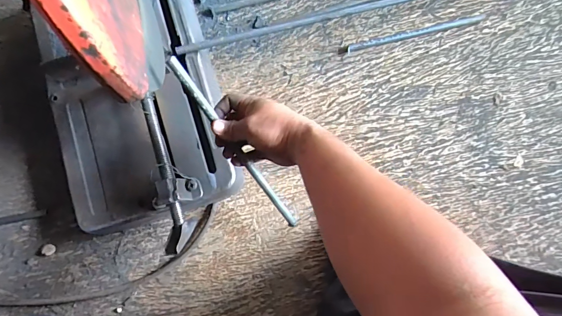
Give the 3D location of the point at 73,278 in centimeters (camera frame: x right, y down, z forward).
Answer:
(-34.6, 20.1, 59.1)

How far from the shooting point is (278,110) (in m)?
0.400

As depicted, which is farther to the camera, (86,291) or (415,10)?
(415,10)

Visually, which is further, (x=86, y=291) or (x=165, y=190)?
(x=86, y=291)

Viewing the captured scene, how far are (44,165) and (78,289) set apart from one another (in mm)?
219

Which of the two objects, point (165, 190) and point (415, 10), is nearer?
point (165, 190)

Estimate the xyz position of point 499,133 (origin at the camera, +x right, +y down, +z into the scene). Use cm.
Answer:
(38.0, -4.4, 61.1)

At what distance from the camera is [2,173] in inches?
23.95

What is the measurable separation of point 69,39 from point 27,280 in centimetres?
53.5

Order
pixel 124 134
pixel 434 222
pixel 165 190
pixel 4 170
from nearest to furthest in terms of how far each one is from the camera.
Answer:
pixel 434 222, pixel 165 190, pixel 124 134, pixel 4 170

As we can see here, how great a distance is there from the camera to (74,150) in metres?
0.553

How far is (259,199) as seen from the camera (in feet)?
1.977

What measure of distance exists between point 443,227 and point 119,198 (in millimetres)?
464

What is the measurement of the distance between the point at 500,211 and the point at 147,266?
597mm

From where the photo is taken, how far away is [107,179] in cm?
54.5

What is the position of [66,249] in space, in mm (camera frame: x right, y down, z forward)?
(-362, 154, 597)

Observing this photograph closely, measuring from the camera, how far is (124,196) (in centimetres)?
53.9

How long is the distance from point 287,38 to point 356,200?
0.436 metres

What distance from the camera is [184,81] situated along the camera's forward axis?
39.6 centimetres

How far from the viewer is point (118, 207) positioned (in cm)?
53.7

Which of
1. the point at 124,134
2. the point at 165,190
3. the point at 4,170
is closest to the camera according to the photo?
the point at 165,190

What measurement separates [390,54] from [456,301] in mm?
512

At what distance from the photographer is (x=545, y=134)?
605 millimetres
